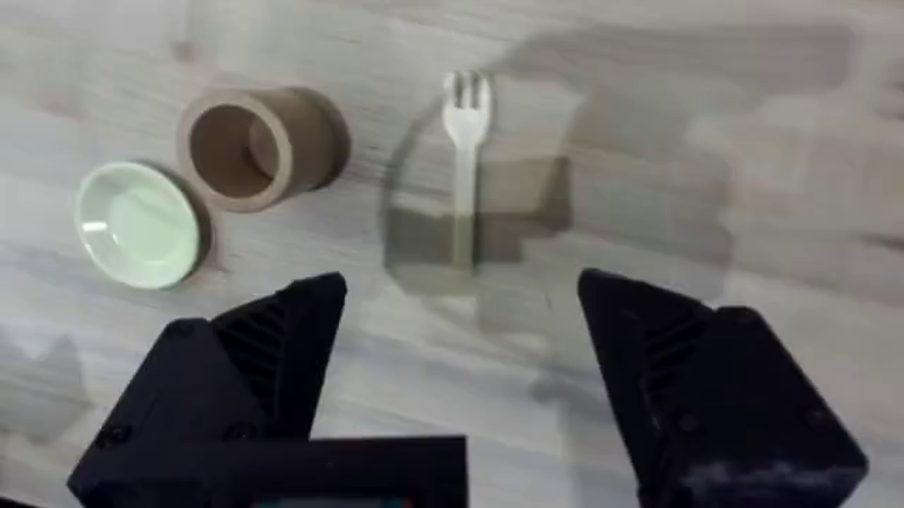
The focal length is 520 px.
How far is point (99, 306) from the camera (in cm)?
34.3
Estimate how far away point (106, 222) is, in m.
0.32
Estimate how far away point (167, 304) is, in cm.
33.6
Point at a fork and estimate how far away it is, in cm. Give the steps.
Location: (469, 89)
Endpoints: (468, 71), (468, 270)
Apparent size = 270 - 71 = 199 px
Real size: about 11.0 cm
Distance from the camera = focal length * real size / apparent size = 520 * 11.0 / 199 = 28.7 cm
